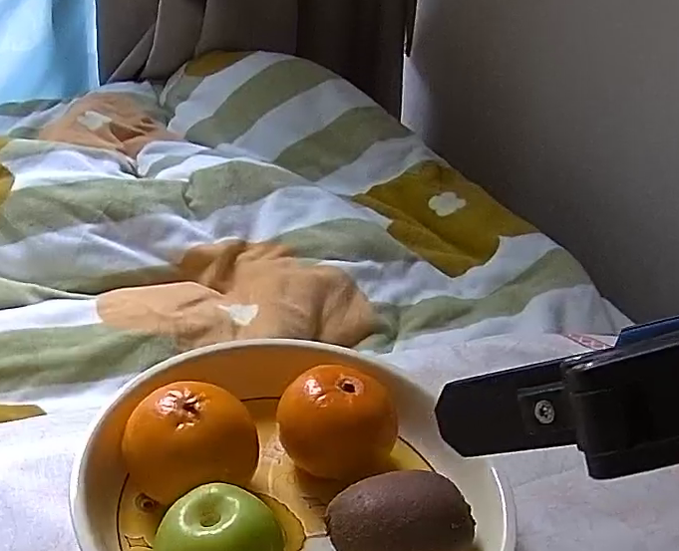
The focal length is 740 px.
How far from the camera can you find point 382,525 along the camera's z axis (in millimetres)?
302

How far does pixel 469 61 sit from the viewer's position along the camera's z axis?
54.56 inches

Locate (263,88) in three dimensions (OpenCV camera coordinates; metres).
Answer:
(-0.110, -0.309, 1.193)

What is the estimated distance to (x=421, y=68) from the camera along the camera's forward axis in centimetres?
151.6

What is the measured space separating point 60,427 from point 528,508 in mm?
260

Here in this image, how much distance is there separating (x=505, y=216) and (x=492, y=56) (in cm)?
46.9

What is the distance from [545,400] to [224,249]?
2.374 ft

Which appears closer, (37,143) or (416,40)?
(37,143)

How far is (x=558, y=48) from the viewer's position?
3.847 feet

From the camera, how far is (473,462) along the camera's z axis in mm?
360

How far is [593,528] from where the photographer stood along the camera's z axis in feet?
1.225

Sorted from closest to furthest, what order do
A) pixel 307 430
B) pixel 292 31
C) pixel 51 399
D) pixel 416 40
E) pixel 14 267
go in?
pixel 307 430, pixel 51 399, pixel 14 267, pixel 292 31, pixel 416 40

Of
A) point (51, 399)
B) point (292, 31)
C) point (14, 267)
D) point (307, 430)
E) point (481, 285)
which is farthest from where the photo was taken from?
point (292, 31)

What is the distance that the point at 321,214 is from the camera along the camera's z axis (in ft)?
3.043

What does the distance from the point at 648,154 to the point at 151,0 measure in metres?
0.861

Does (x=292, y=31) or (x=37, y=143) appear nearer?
(x=37, y=143)

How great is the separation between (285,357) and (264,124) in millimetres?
824

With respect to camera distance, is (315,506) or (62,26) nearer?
(315,506)

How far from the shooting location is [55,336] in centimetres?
68.5

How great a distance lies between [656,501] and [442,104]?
118.2 cm

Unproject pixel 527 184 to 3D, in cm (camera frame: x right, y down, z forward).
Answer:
(34.0, -17.2, 130.4)

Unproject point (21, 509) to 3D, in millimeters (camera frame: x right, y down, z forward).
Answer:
(-151, 110, 319)

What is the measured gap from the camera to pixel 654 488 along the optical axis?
40.8 centimetres
